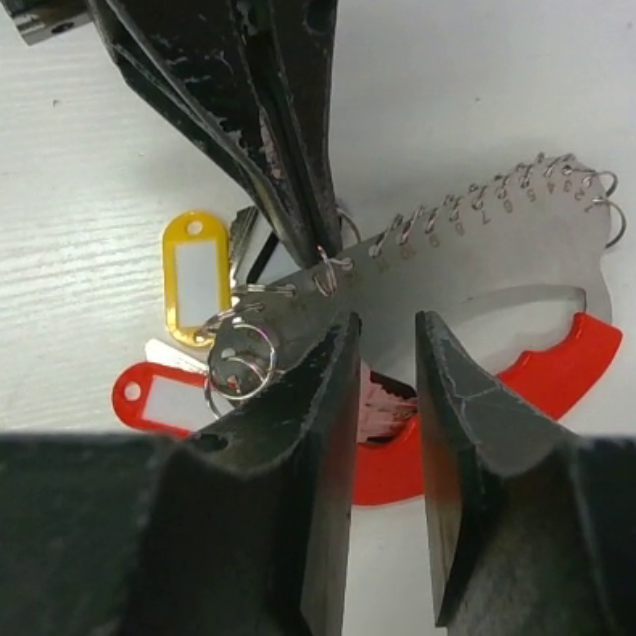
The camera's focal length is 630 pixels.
- Is the yellow tag seen at x=197, y=285 too broad to fit between fingers with a 1 cm opening?
[a] Yes [b] No
- a
- Must the yellow tag seen at x=197, y=285 go left or right to be in the horizontal centre of the picture?
[a] right [b] left
- a
